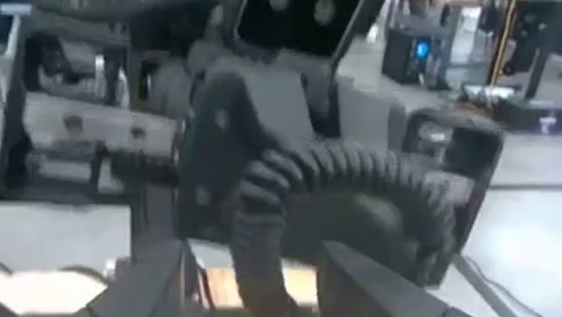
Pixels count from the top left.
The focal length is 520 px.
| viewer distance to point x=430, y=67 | 5.36 m. |
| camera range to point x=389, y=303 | 0.08 m. |
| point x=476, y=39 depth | 5.40 m. |
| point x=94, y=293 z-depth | 0.72 m. |
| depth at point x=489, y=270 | 2.53 m. |
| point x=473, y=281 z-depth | 2.42 m. |
